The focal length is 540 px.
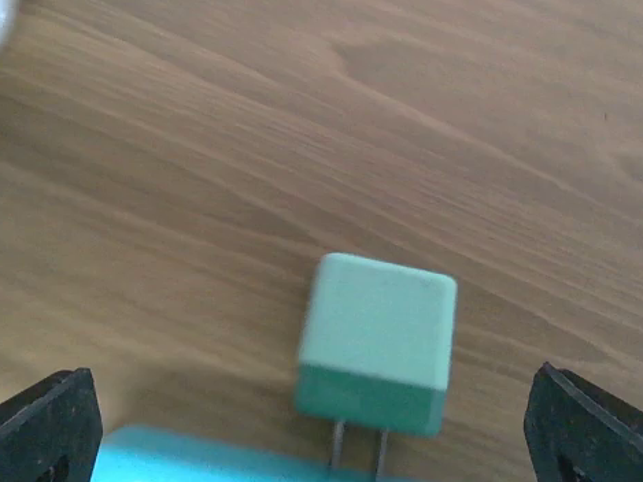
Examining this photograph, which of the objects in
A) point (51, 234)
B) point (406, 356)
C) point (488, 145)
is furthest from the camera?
point (488, 145)

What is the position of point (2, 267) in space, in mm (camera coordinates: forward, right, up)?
(167, -101, -8)

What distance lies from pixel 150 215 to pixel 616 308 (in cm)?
16.0

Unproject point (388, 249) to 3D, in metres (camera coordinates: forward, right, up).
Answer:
(0.181, 0.022, -0.003)

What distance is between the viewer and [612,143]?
0.20 m

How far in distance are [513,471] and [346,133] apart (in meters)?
0.12

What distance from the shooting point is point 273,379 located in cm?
17.0

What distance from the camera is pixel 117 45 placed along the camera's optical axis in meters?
0.18

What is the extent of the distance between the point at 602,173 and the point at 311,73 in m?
0.11

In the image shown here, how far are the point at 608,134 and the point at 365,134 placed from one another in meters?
0.09

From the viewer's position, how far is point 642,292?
18.7 centimetres

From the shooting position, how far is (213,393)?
16.7 centimetres

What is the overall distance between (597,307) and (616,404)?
0.393 ft

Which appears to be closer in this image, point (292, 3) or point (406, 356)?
point (406, 356)

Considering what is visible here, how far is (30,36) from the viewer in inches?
7.12

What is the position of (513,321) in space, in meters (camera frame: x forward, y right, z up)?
(0.181, 0.064, -0.027)

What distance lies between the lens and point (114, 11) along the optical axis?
18.6 cm

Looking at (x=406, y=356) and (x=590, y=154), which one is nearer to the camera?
(x=406, y=356)

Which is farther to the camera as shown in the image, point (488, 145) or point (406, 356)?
point (488, 145)

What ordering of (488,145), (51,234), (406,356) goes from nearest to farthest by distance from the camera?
(406,356) → (51,234) → (488,145)

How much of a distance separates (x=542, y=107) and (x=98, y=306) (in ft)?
0.56

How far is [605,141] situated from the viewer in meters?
0.20

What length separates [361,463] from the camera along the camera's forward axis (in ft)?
0.55
